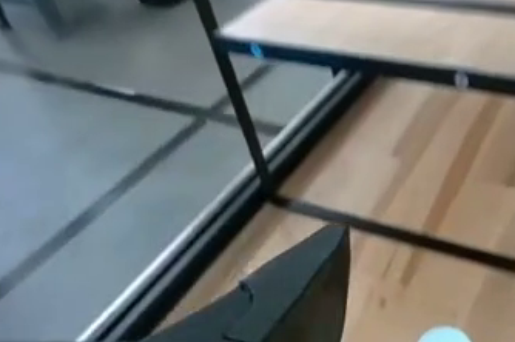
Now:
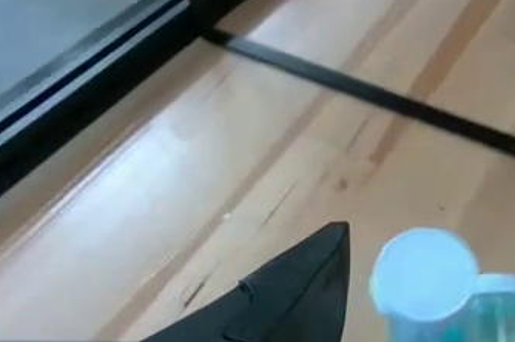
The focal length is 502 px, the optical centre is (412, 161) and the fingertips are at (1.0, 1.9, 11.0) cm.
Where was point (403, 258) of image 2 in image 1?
out of view
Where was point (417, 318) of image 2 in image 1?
out of view
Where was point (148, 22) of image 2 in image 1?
[235, 198]
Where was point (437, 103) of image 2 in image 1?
[443, 236]
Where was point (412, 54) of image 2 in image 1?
[420, 200]
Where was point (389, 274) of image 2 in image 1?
out of view
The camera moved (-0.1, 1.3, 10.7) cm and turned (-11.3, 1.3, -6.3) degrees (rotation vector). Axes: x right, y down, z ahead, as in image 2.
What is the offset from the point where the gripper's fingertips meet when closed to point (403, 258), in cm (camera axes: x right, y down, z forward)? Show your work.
Same point in image 1: out of view, so can't triangulate
Depth ≈ 12.7 cm
Right of the camera = (x - centre x) × depth / focal length = (403 - 412) × 12.7 / 502 = -0.2 cm
Down from the camera = (y - centre y) × depth / focal length = (258 - 161) × 12.7 / 502 = 2.5 cm
From the fingertips = (right, down, depth) - fingertips = (-0.2, 2.5, 12.7) - (1.0, 1.9, 11.0) = (-1.2, 0.6, 1.7) cm
Between the fingers? maybe
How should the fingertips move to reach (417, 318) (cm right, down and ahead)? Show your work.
Same point in image 1: out of view, so can't triangulate
Depth ≈ 11.9 cm
Right of the camera = (x - centre x) × depth / focal length = (417 - 412) × 11.9 / 502 = 0.1 cm
Down from the camera = (y - centre y) × depth / focal length = (318 - 161) × 11.9 / 502 = 3.7 cm
From the fingertips = (right, down, depth) - fingertips = (0.1, 3.7, 11.9) - (1.0, 1.9, 11.0) = (-0.9, 1.8, 0.9) cm
Between the fingers? no
